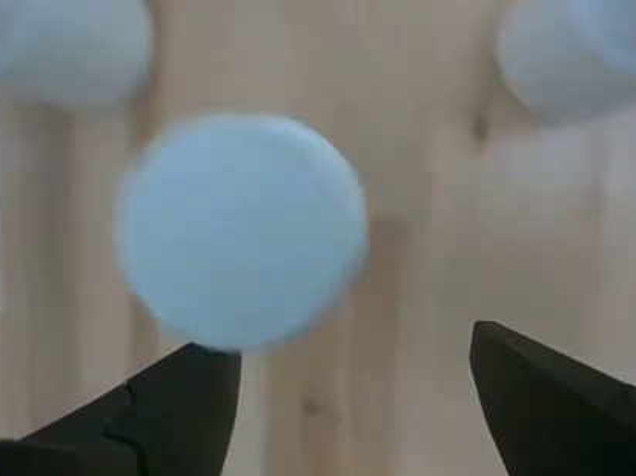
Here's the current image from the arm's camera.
How far away from the fingertips is the pill bottle near (x=243, y=231)? approx. 47 millimeters
